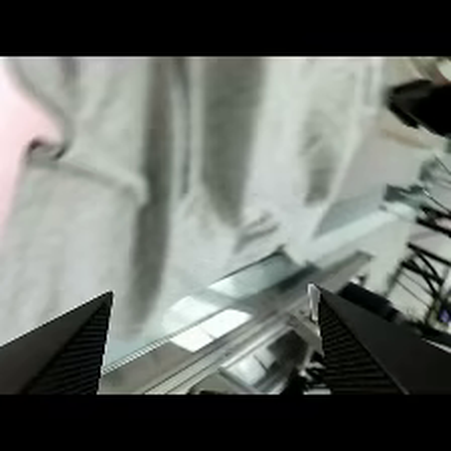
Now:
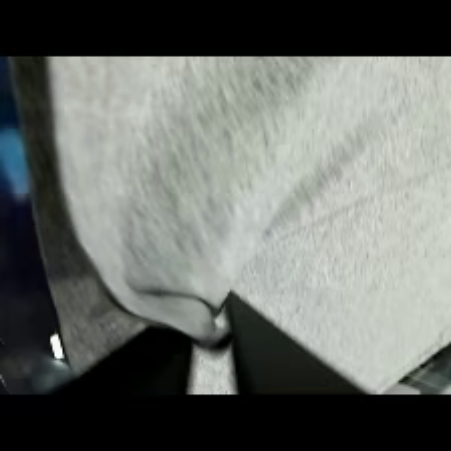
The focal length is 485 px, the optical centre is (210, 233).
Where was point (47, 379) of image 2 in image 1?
out of view
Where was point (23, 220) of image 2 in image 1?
out of view
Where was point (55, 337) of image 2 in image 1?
out of view
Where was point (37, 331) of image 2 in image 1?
out of view
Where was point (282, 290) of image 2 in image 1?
out of view
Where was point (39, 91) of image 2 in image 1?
out of view
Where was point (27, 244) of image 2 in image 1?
out of view
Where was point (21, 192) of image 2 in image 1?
out of view
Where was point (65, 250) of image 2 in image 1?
out of view
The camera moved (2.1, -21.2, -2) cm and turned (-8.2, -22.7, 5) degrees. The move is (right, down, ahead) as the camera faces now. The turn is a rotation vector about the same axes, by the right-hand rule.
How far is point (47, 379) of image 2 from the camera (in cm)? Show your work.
Same point in image 1: out of view, so can't triangulate
Depth by eye ≈ 17.1 cm
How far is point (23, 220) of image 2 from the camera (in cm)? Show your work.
Same point in image 1: out of view, so can't triangulate
Depth by eye ≈ 14.1 cm
